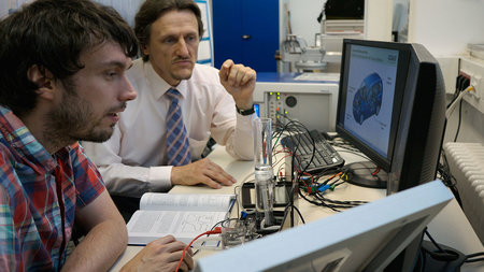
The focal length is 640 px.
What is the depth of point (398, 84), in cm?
175.2
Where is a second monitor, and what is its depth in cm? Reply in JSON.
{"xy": [392, 112], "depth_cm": 179.7}
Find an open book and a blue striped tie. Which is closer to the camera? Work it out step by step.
Open book: at (176, 216), depth ≈ 183.0 cm
Blue striped tie: at (176, 133), depth ≈ 228.4 cm
Comparison: 183.0 < 228.4
Answer: open book
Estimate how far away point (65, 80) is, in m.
1.600
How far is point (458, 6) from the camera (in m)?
2.481
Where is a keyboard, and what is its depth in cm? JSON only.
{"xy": [307, 152], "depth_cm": 223.2}
